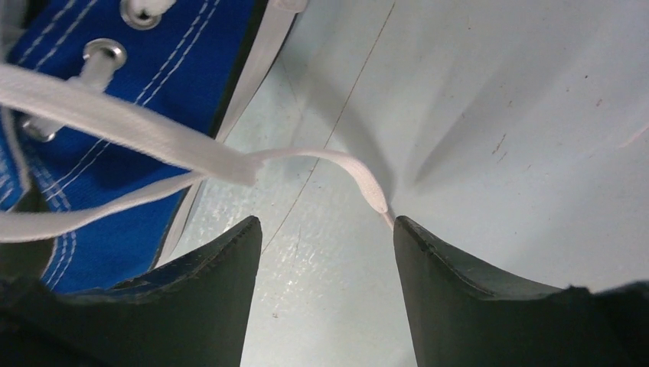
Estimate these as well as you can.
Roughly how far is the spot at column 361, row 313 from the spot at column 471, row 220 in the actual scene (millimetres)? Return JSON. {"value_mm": 90}
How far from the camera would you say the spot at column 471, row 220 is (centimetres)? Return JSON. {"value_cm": 16.2}
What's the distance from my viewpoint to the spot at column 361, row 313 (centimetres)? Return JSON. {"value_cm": 20.3}
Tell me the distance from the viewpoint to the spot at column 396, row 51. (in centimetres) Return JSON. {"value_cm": 12.8}
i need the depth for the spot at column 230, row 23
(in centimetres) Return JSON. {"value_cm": 10.0}
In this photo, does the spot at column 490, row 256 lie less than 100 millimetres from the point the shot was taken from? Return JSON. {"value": false}
